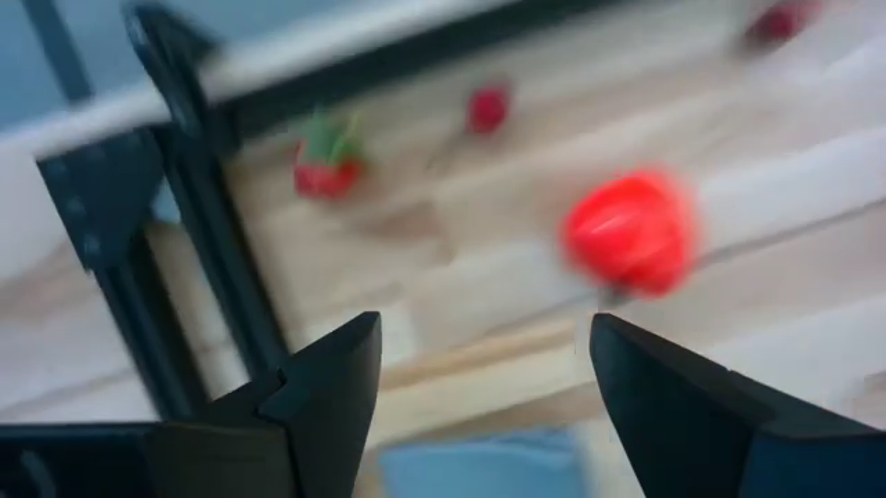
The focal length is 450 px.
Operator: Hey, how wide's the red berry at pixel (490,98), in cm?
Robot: Around 2.2cm across.
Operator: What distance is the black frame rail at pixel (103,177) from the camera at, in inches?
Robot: It's roughly 8.6in from the lens.
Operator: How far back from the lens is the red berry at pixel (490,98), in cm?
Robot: I'd say 22.8cm.
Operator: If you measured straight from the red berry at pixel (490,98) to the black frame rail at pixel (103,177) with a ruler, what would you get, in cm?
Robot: Best guess: 19.7cm.
